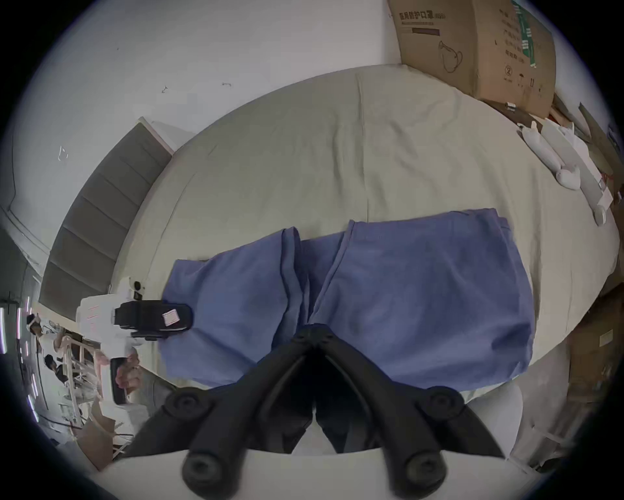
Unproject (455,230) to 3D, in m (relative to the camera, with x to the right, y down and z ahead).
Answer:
(0.158, -0.022, 0.163)

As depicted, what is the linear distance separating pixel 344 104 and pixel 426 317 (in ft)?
1.628

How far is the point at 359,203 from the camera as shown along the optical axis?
22.2 cm

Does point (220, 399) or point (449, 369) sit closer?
point (220, 399)

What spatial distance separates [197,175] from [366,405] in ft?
2.017

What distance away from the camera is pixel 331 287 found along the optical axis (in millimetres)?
181

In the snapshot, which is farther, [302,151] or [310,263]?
[302,151]

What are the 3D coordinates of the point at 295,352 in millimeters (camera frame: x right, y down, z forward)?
(-7, 44, 72)

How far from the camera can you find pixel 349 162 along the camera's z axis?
26.1 centimetres

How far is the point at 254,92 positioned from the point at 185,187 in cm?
72.6

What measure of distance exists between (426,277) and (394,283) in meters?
0.033

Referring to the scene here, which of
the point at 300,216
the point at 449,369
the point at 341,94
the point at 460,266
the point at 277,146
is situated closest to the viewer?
the point at 449,369

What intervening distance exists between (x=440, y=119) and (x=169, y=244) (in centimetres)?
65.2

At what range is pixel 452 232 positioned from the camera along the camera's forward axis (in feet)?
0.536

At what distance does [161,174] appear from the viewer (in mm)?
752

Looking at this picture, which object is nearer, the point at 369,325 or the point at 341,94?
the point at 369,325

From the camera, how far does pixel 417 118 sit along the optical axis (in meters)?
0.275

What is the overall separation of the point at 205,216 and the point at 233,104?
90.4cm

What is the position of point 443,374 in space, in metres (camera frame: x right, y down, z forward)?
(0.117, 0.111, 0.113)

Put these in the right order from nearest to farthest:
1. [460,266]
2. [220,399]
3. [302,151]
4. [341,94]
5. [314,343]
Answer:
[220,399], [314,343], [460,266], [302,151], [341,94]

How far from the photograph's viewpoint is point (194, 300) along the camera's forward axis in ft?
0.728

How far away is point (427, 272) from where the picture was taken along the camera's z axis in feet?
0.516

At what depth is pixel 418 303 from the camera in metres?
0.148
